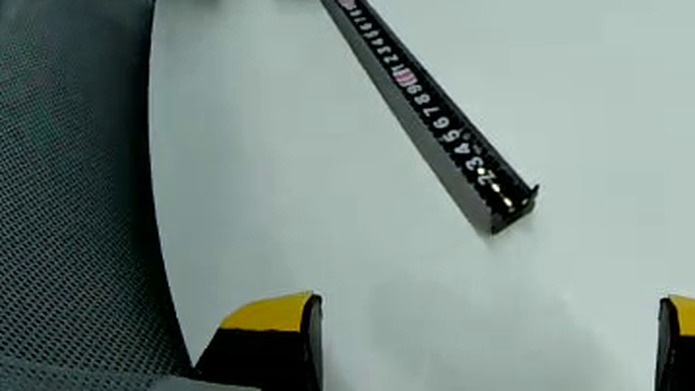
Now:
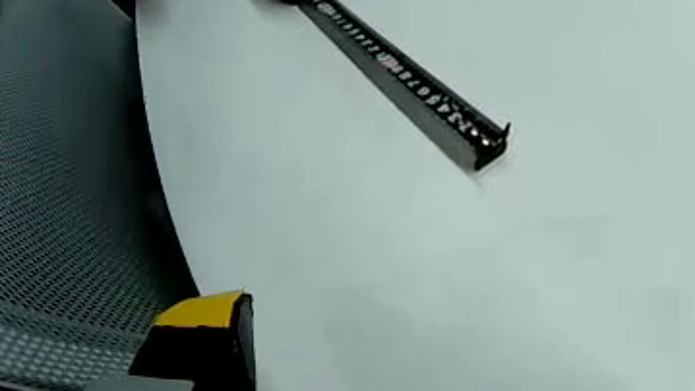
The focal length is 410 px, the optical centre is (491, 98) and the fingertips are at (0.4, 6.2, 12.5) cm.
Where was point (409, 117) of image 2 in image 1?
[423, 154]
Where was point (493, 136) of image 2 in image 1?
[518, 194]
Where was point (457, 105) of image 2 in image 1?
[480, 147]
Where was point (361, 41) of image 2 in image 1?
[378, 48]
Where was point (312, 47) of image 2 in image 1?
[328, 47]
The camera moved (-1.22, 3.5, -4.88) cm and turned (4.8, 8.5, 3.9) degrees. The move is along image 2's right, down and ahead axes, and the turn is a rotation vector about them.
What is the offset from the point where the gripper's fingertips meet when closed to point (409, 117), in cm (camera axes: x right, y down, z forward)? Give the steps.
In image 1: (423, 154)
Lens distortion: small
Without the rotation = (423, 154) rotated by (-4.8, -8.5, -3.9) degrees = (362, 199)
Shift in y = 199 - 117 = 82 px
Pixels from centre = 199 - 98 = 101 px
Depth = (focal length * move down - pixels from centre * move ahead) / shift = (410 * 3.5 - 101 * (-4.88)) / 82 = (1435 - (-492.88)) / 82 = 1927.88 / 82 = 23.5 cm
Right of the camera = (x - centre x) * depth / focal length = (409 - 491) * 23.5 / 410 = -4.7 cm
Down from the camera = (y - centre y) * depth / focal length = (117 - 98) * 23.5 / 410 = 1.1 cm
Offset = (right, down, depth) - fingertips = (-4.7, 1.1, 23.5) - (0.4, 6.2, 12.5) = (-5.1, -5.1, 11.0) cm
Is that point where the fingertips would close? no
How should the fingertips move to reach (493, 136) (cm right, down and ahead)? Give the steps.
In image 1: (518, 194)
Lens distortion: small
Without the rotation = (518, 194) rotated by (-4.8, -8.5, -3.9) degrees = (465, 231)
Shift in y = 231 - 136 = 95 px
Pixels from centre = 231 - 98 = 133 px
Depth = (focal length * move down - pixels from centre * move ahead) / shift = (410 * 3.5 - 133 * (-4.88)) / 95 = (1435 - (-649.04)) / 95 = 2084.04 / 95 = 21.9 cm
Right of the camera = (x - centre x) * depth / focal length = (493 - 491) * 21.9 / 410 = 0.1 cm
Down from the camera = (y - centre y) * depth / focal length = (136 - 98) * 21.9 / 410 = 2.0 cm
Offset = (right, down, depth) - fingertips = (0.1, 2.0, 21.9) - (0.4, 6.2, 12.5) = (-0.3, -4.2, 9.4) cm
Is that point where the fingertips would close? no
